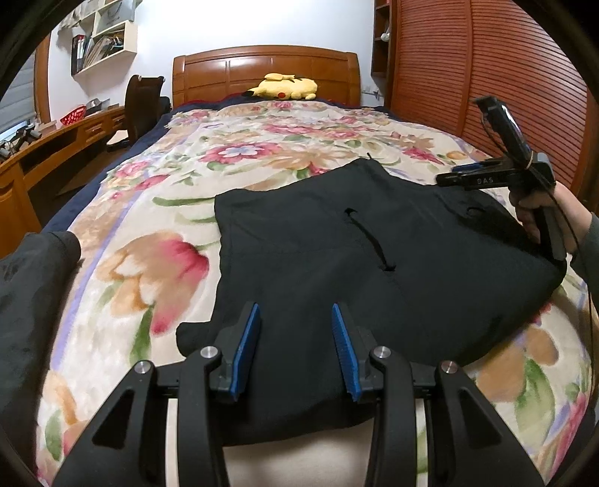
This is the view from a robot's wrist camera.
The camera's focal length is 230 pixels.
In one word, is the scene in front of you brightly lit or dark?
Bright
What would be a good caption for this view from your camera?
A dark piece of fabric lies on a flowered bed while a person's hand holds a black gripper device at the right.
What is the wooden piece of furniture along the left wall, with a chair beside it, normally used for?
Working, writing or studying
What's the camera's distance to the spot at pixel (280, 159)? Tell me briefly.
Looks like 47 cm.
